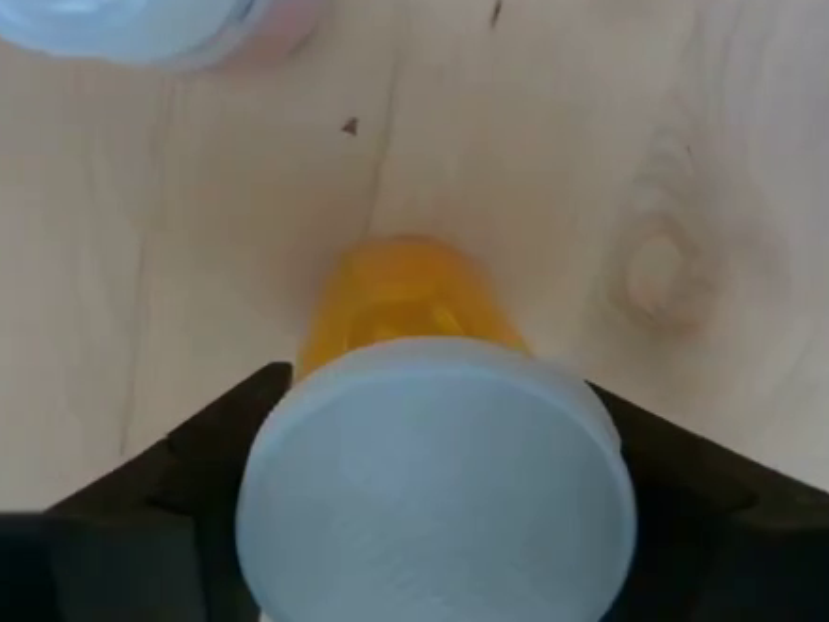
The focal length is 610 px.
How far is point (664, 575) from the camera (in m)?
0.07
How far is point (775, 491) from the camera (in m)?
0.06
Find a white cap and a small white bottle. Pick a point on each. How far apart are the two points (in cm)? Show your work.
White cap: at (436, 509), depth ≈ 6.3 cm
Small white bottle: at (179, 6), depth ≈ 6.5 cm
Offset in the image plane ≈ 5.9 cm
Depth offset = 6.5 - 6.3 = 0.2 cm
Straight-line distance = √(offset in the image plane² + depth offset²) = √(5.9² + 0.2²) = 5.9 cm
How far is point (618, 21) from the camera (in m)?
0.11
